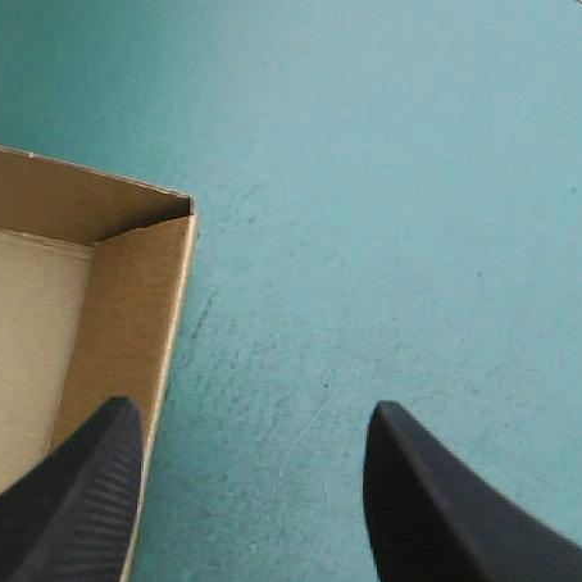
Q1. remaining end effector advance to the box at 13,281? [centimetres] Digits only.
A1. 21.4

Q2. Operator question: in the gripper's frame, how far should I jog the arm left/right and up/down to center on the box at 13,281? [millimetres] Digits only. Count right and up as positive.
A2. [-127, -49]

